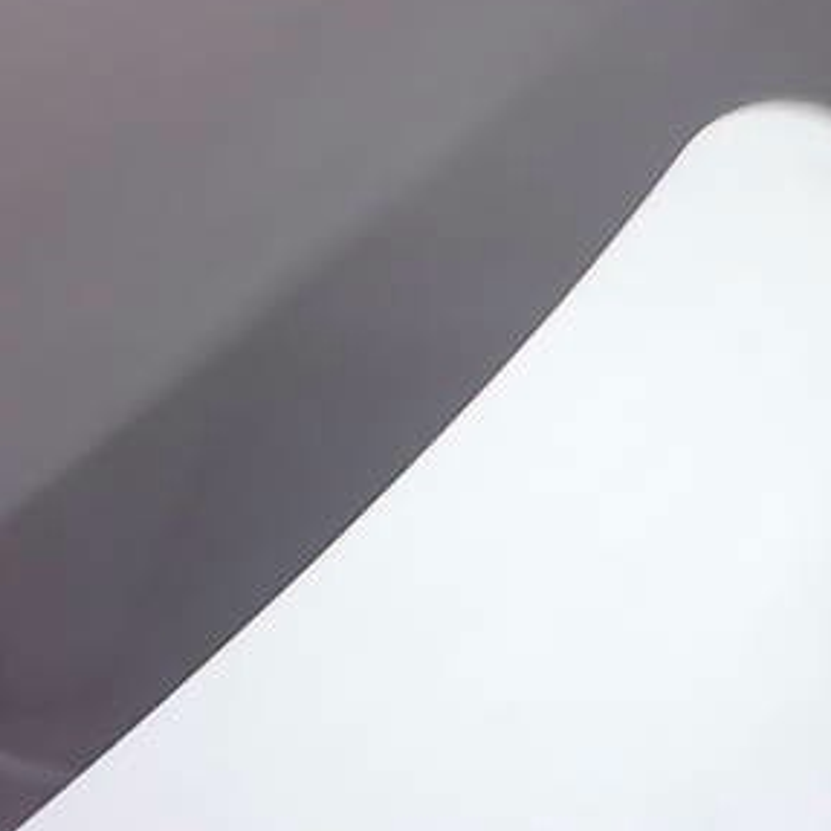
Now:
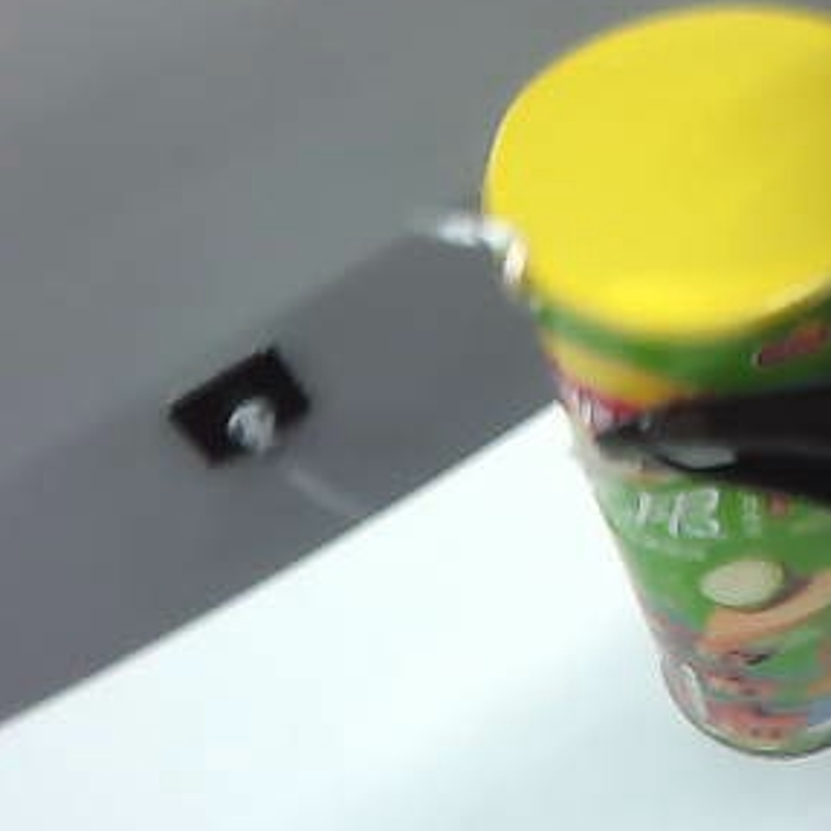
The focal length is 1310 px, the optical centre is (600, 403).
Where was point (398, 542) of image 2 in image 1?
[80, 819]
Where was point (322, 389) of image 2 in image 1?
out of view
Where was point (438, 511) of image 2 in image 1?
[122, 774]
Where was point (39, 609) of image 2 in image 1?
out of view
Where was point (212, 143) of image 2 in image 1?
out of view
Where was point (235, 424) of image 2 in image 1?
out of view
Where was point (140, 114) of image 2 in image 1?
out of view
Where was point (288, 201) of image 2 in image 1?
out of view
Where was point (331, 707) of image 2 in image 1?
out of view
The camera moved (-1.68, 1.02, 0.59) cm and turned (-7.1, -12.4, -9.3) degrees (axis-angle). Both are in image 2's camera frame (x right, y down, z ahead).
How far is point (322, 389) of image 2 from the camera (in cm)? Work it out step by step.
Same point in image 1: out of view, so can't triangulate
Depth by eye ≈ 101.0 cm
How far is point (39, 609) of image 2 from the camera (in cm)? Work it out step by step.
Same point in image 1: out of view, so can't triangulate
Depth by eye ≈ 100.5 cm
